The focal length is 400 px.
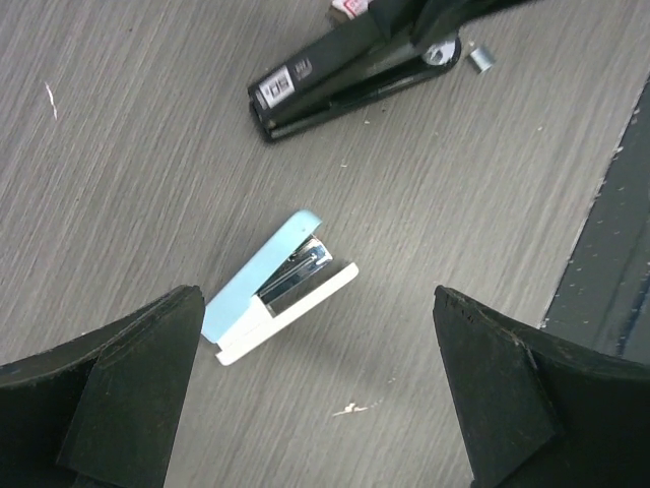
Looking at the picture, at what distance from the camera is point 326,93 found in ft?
0.757

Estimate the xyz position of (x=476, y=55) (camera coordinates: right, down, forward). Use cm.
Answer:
(10.7, -13.5, 28.0)

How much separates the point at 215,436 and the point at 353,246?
15.9 centimetres

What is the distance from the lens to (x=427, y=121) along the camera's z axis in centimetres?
27.9

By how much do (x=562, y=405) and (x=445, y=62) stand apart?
0.241 meters

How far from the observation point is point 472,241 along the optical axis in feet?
0.915

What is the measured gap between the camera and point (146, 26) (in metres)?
0.270

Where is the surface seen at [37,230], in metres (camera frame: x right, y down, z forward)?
(-0.194, -0.011, 0.264)

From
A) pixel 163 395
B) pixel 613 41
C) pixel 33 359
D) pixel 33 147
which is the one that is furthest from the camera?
pixel 613 41

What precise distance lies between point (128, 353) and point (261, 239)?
0.183 meters

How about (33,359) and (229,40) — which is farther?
(229,40)

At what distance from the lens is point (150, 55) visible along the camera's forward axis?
0.885ft

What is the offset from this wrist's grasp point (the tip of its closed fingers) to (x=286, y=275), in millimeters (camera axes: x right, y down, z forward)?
(-21, 0, 103)

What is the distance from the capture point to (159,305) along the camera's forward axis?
0.119m

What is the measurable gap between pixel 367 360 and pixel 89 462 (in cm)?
21.4

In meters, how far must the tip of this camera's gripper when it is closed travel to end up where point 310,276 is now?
0.124

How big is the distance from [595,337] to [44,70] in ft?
1.393

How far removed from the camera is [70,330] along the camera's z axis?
26.5 cm

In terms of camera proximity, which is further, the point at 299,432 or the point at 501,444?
the point at 299,432

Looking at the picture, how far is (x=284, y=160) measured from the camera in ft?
0.897

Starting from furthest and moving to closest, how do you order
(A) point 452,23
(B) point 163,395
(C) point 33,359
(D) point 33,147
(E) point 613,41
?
(E) point 613,41, (D) point 33,147, (A) point 452,23, (B) point 163,395, (C) point 33,359

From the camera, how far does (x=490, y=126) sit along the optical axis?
281 mm

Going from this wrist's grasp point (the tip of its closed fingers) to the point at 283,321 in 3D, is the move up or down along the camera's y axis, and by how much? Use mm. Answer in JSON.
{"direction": "down", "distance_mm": 28}

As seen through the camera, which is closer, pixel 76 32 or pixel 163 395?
pixel 163 395

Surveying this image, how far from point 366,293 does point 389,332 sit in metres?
0.032

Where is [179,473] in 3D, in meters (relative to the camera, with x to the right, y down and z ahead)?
(-0.099, 0.153, 0.267)

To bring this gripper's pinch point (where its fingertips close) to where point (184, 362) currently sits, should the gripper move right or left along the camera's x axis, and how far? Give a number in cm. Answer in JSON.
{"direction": "left", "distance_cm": 4.3}
